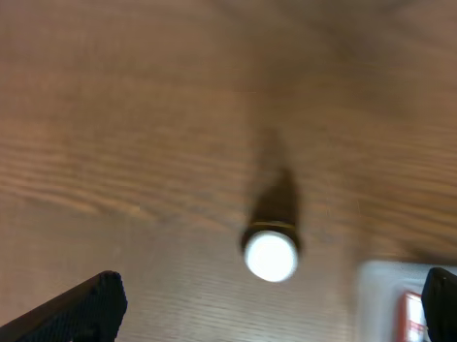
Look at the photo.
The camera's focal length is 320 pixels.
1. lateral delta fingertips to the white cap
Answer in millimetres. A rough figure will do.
right by 4
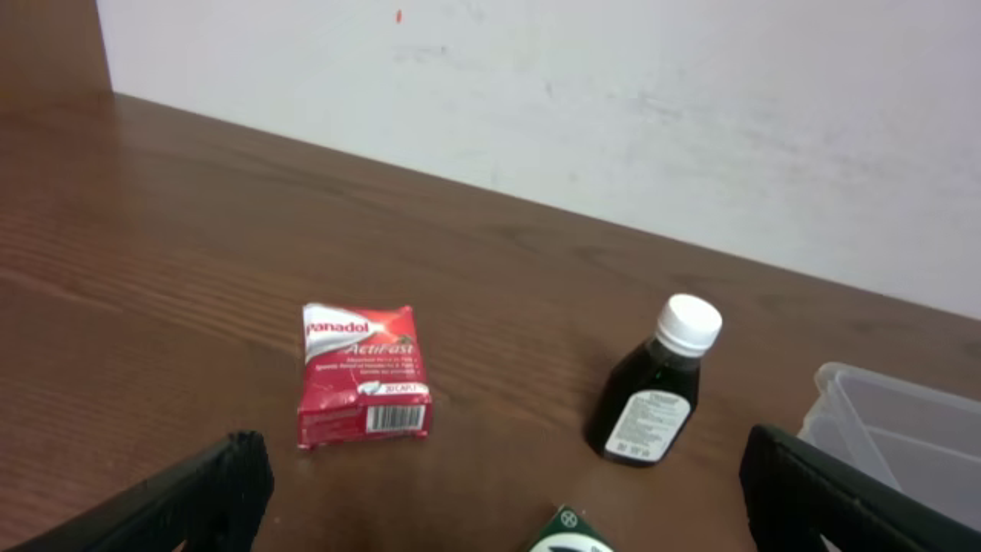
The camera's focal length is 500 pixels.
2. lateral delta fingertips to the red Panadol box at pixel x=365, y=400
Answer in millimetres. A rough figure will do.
left by 68
